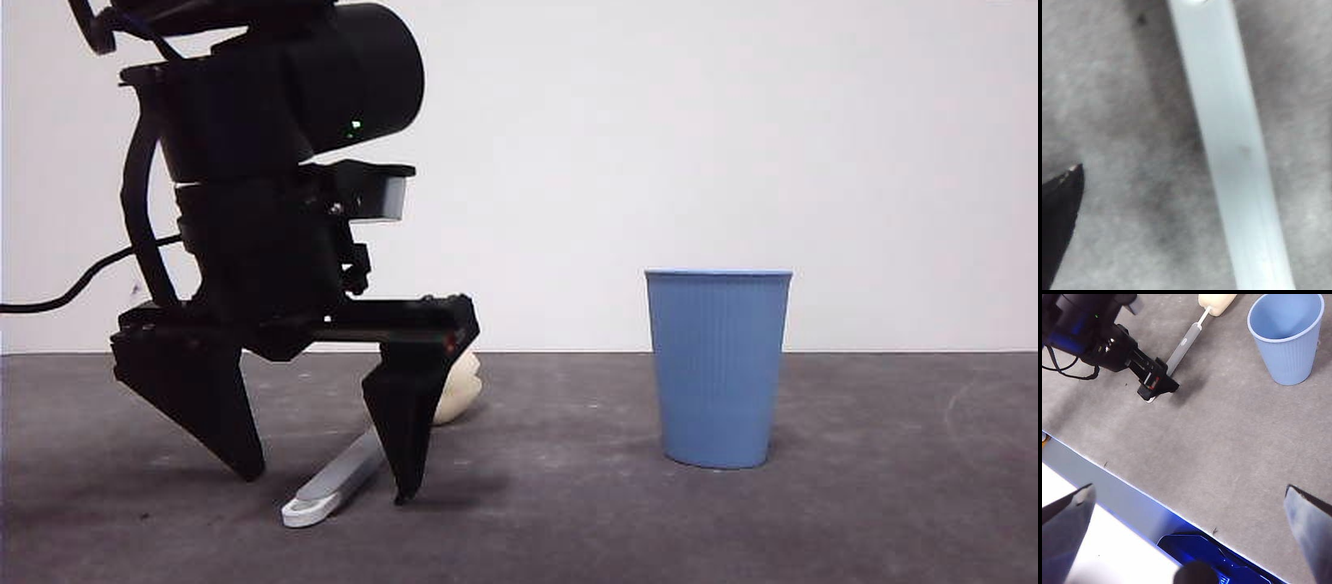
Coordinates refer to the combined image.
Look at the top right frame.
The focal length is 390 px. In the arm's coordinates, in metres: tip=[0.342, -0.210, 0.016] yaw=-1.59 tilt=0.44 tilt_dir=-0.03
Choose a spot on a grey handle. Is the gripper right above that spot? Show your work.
Grey handle: pixel (1220, 125)
Spot straight below the gripper: (1213, 178)
Error right in the image ≈ 0.002 m
Error up in the image ≈ 0.018 m
Image right, in the arm's axes = (cos(yaw), sin(yaw)) = (cos(-1.59), sin(-1.59)) = (-0.019, -1.000)
Image up, in the arm's axes = (-sin(yaw), cos(yaw)) = (1.000, -0.019)
Move = error right × image right + error up × image up = 0.002 × (-0.019, -1.000) + 0.018 × (1.000, -0.019) = (0.018, -0.002) m
New position = tip + move = (0.342, -0.210) + (0.018, -0.002) = (0.360, -0.212) m
Length of the move = √(0.018² + (-0.002)²) = 0.018 m
Lined up (within 0.02 m)? 0.018 < 0.02, so yes
